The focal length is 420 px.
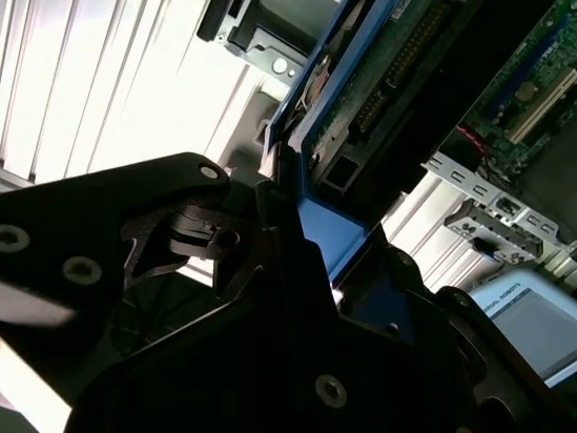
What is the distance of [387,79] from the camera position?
121 millimetres

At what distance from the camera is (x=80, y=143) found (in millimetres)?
497

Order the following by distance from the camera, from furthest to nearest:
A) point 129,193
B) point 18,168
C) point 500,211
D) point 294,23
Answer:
point 18,168
point 500,211
point 294,23
point 129,193

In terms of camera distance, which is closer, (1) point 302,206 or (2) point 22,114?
(1) point 302,206

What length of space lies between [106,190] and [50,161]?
19.64 inches

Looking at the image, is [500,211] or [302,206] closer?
[302,206]

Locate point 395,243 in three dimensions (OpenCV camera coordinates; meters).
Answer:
(0.141, 0.035, 0.548)

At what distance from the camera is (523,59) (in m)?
0.410

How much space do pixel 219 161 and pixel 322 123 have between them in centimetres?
35.9

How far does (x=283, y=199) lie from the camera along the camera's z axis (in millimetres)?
117

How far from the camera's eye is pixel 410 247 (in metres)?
0.551

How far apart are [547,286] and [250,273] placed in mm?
559

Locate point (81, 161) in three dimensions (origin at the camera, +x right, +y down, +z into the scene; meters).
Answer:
(-0.255, -0.068, 0.509)

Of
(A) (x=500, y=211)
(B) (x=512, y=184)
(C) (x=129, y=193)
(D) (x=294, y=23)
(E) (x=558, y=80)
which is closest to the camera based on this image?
(C) (x=129, y=193)

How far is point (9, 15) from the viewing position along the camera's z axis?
42.7 cm

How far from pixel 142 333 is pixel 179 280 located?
34.9 centimetres

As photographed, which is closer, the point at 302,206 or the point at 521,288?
the point at 302,206

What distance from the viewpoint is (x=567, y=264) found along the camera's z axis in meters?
0.549

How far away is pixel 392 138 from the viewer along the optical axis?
0.125 meters

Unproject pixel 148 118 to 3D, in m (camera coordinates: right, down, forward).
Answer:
(-0.161, -0.113, 0.478)

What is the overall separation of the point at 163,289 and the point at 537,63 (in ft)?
4.678

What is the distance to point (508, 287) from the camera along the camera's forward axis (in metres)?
0.535
